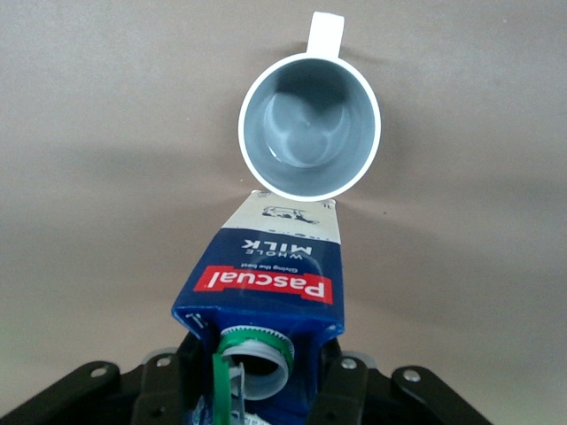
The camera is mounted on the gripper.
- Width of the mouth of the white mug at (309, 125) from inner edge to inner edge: 0.075 m
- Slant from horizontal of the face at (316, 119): 5°
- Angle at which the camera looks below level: 73°
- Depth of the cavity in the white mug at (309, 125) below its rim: 0.092 m
